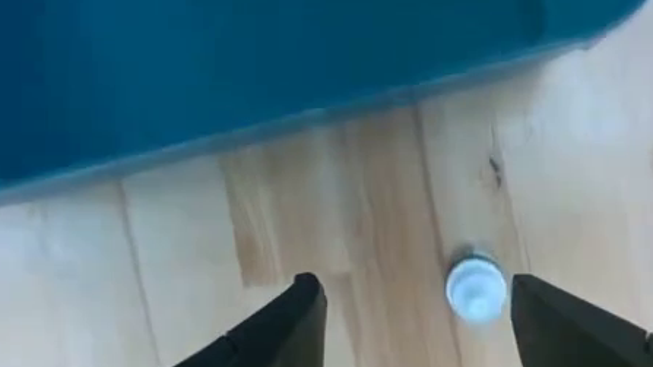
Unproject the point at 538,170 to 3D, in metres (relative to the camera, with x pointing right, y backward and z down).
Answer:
(0.075, -0.161, -0.005)

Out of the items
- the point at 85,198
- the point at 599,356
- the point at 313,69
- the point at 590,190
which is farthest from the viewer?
the point at 85,198

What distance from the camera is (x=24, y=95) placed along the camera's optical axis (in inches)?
8.40

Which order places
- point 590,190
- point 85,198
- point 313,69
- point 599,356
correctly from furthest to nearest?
1. point 85,198
2. point 313,69
3. point 590,190
4. point 599,356

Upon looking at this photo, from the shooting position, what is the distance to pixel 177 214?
197 mm

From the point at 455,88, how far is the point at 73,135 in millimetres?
156

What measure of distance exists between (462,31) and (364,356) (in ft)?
0.411

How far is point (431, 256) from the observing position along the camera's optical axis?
171 millimetres

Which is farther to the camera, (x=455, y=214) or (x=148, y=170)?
(x=148, y=170)

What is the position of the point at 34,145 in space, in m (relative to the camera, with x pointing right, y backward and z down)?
(-0.122, -0.212, -0.016)

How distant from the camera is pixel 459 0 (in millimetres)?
167

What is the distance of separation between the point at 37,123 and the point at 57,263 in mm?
60

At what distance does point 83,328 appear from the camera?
0.209 m

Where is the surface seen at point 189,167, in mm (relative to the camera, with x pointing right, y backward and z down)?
(-54, -195, -6)

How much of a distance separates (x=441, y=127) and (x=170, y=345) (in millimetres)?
140

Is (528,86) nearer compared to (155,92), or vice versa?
(528,86)

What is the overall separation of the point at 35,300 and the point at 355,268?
0.143m

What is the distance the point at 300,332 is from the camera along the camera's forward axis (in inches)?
3.11

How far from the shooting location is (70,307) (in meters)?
0.211

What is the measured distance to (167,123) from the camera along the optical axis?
0.197 m

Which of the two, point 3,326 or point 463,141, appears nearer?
point 463,141

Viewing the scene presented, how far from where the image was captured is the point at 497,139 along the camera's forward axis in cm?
16.5

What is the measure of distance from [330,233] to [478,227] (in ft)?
0.180
